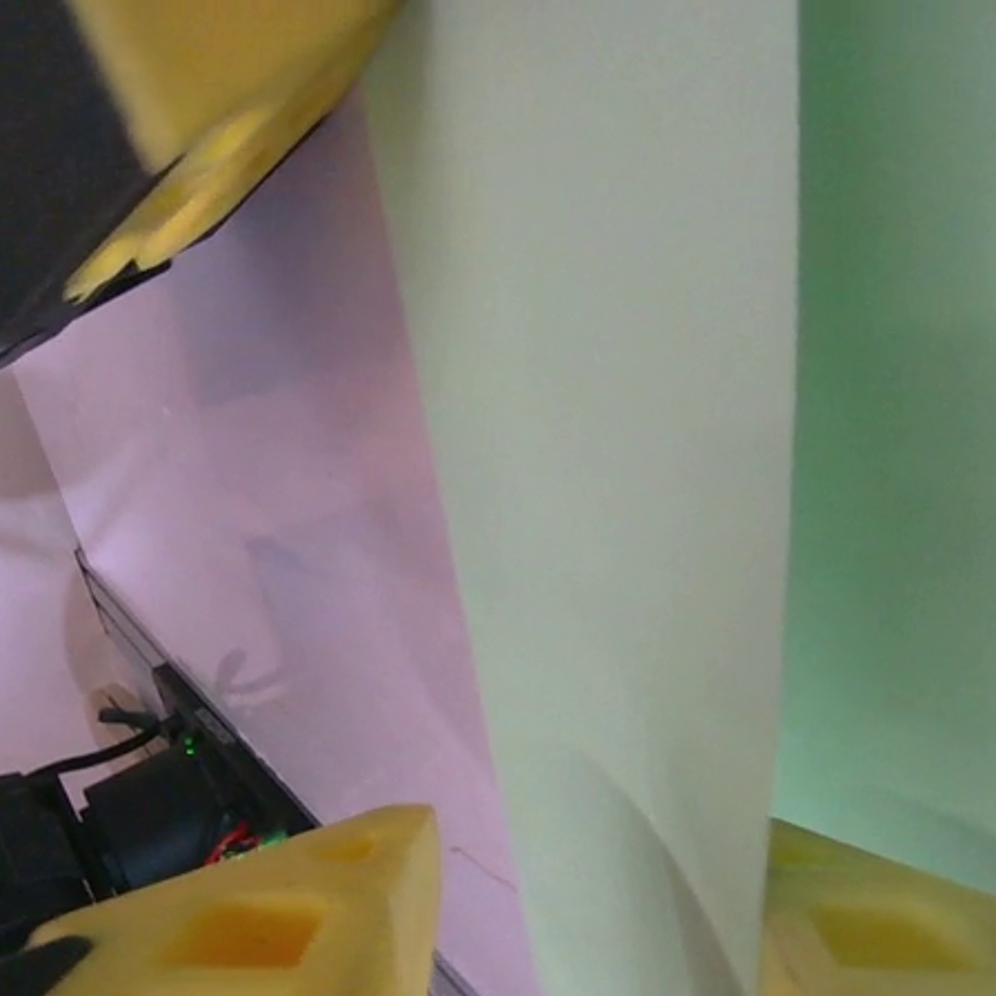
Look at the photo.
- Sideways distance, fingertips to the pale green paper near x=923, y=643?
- right by 36 mm
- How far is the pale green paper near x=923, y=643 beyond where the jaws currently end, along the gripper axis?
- 6 mm
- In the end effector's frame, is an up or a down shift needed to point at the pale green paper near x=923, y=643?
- up
